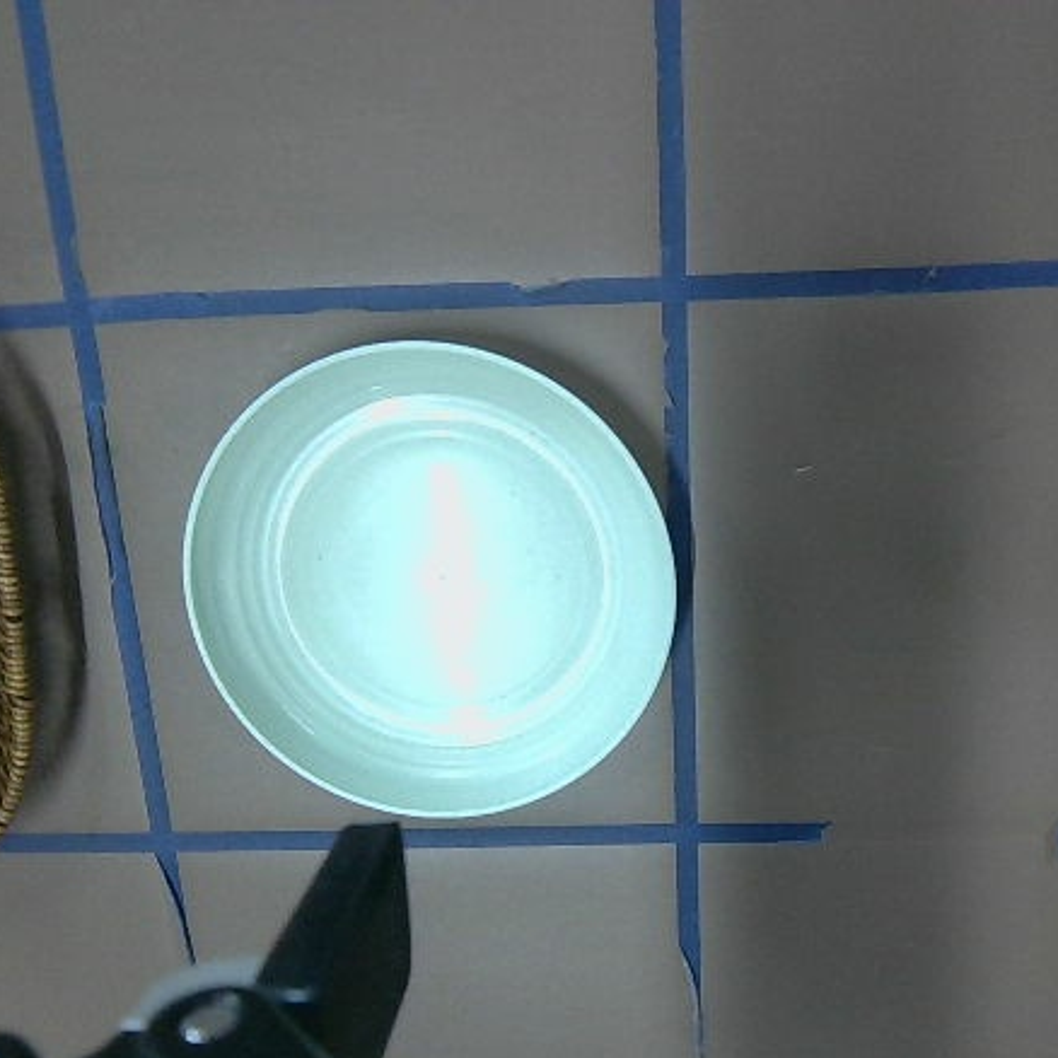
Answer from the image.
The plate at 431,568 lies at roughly 47.1 centimeters from the camera.
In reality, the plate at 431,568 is 19.9 centimeters wide.
